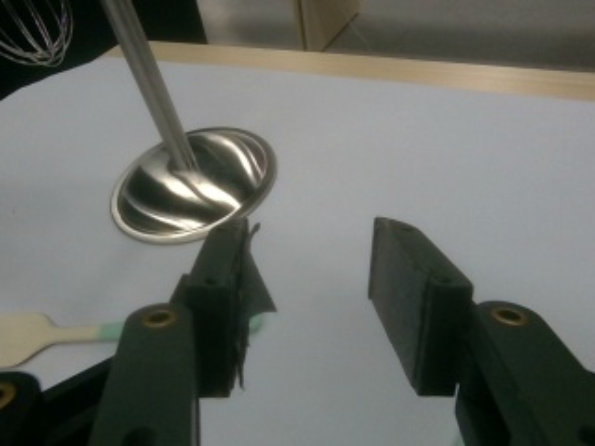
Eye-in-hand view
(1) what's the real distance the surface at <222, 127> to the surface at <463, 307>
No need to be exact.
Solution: 36 cm
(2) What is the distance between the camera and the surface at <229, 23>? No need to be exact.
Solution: 212 cm
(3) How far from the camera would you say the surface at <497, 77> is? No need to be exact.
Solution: 43 cm
